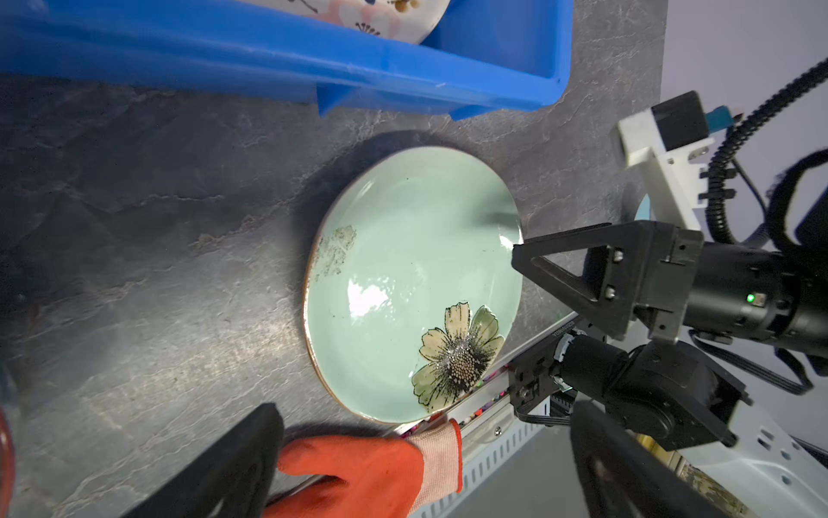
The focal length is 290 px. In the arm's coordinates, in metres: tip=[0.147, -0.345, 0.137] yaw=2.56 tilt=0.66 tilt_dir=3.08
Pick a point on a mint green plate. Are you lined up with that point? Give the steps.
Mint green plate: at (412, 281)
Going straight down, the gripper lands at: (321, 319)
Offset right in the image ≈ 0.074 m
Offset up in the image ≈ 0.010 m
Image right, in the arm's axes = (cos(yaw), sin(yaw)) = (cos(2.56), sin(2.56)) = (-0.836, 0.549)
Image up, in the arm's axes = (-sin(yaw), cos(yaw)) = (-0.549, -0.836)
Move = offset right * image right + offset up * image up = 0.074 * (-0.836, 0.549) + 0.010 * (-0.549, -0.836) = (-0.067, 0.032) m
Target = tip + move = (0.147, -0.345) + (-0.067, 0.032) = (0.080, -0.313) m
Distance to move = sqrt((-0.067)^2 + 0.032^2) = 0.074 m
Lined up (within 0.02 m)? 0.074 >= 0.02, so no
